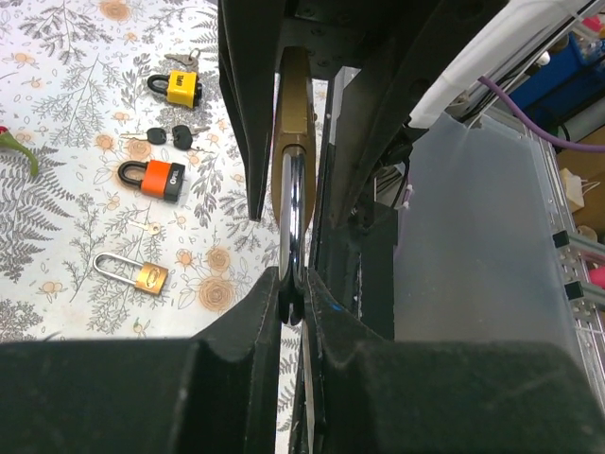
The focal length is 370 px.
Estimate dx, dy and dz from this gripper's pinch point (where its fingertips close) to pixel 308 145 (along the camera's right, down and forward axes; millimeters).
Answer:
(6, -48, -17)

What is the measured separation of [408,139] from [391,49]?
0.347 metres

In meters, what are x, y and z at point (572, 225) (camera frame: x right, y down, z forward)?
(0.589, -0.010, 0.778)

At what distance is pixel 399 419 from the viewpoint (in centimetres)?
3.1

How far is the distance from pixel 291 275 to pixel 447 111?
0.766 metres

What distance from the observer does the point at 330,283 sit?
486 mm

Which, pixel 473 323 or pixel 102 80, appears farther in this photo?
pixel 473 323

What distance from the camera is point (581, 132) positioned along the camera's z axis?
213.0cm

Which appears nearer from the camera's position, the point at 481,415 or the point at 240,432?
the point at 481,415

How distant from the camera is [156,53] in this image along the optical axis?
53.0 cm

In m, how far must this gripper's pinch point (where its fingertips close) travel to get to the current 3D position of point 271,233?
0.333

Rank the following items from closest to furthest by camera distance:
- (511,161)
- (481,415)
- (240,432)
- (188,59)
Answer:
(481,415) < (240,432) < (188,59) < (511,161)

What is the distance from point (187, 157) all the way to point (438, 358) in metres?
0.482

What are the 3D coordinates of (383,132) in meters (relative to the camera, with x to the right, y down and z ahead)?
(0.037, -0.041, 0.157)

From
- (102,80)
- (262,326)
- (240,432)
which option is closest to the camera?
(240,432)

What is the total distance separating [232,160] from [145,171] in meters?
0.114

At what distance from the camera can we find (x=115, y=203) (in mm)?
417

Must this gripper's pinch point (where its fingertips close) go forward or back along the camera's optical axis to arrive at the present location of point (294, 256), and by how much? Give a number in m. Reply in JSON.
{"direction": "back", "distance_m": 0.031}

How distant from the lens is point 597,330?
666mm

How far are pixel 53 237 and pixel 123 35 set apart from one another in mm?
317

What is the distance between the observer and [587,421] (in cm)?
3.0

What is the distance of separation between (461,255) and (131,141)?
0.520m

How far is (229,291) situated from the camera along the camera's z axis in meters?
0.427

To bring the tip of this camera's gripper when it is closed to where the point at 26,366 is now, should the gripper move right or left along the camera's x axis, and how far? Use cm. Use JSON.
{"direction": "left", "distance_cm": 2.2}

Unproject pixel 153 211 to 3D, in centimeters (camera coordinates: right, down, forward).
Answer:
(-16.5, -2.2, 43.1)

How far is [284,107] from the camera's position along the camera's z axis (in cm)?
13.7

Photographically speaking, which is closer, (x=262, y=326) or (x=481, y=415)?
(x=481, y=415)
